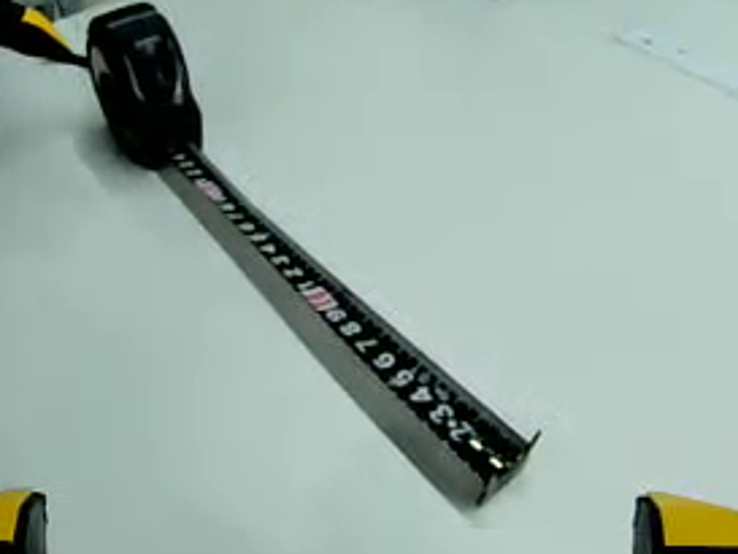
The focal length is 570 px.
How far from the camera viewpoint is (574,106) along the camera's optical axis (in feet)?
1.171

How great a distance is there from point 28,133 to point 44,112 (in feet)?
0.101

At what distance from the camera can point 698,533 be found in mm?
90

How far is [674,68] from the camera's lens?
41.1 cm

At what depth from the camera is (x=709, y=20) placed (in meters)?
0.511

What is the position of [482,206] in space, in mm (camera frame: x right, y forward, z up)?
(58, 285, 35)

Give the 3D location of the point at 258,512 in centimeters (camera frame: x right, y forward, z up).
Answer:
(-3.5, 17.6, -7.8)

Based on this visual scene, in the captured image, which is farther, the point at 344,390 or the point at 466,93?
the point at 466,93

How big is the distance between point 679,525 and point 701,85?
41.8 centimetres

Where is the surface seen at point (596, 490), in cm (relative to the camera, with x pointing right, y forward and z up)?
(7.9, 18.0, -7.6)

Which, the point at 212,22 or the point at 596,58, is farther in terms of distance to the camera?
the point at 212,22

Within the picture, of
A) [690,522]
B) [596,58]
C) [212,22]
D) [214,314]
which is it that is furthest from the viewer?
[212,22]

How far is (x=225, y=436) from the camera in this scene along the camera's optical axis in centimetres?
19.5

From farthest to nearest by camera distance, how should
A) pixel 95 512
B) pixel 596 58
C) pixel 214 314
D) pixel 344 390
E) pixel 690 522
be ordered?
pixel 596 58 → pixel 214 314 → pixel 344 390 → pixel 95 512 → pixel 690 522

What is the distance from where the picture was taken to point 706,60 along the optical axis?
16.84 inches

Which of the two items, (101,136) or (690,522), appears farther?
(101,136)

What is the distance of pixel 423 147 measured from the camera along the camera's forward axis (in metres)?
0.320

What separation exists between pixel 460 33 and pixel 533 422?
349 mm

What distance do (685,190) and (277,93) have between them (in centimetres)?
26.7

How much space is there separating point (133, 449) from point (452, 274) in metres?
0.151

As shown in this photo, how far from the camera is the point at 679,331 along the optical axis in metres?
0.227

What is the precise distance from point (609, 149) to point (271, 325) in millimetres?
230

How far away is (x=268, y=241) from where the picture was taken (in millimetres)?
258
